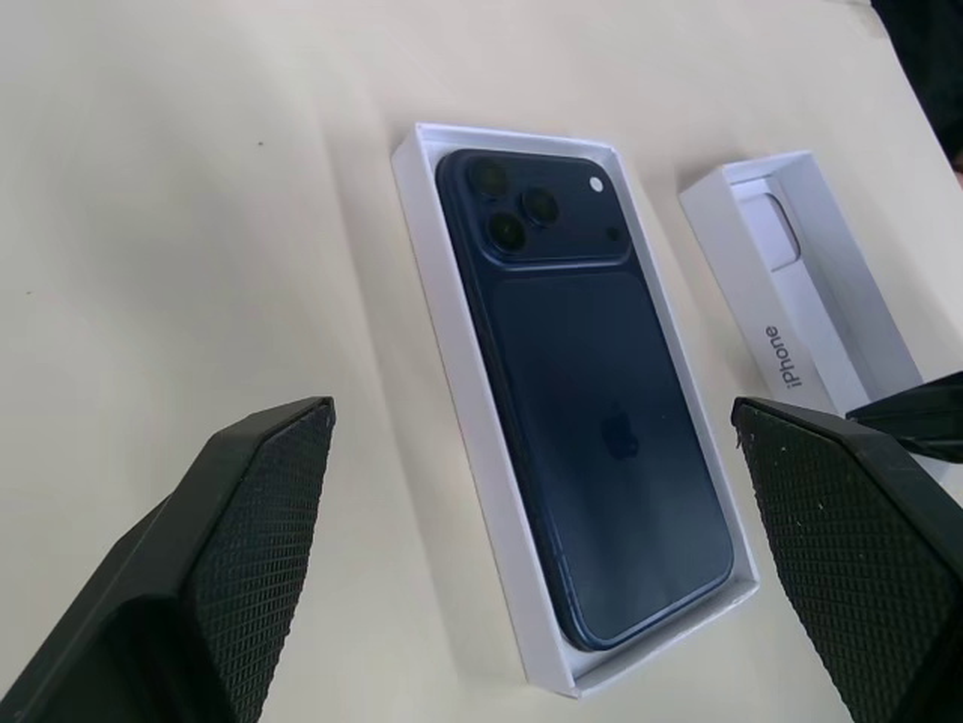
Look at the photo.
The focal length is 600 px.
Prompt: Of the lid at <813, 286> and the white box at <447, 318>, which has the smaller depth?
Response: The white box

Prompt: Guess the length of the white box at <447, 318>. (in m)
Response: About 0.170 m

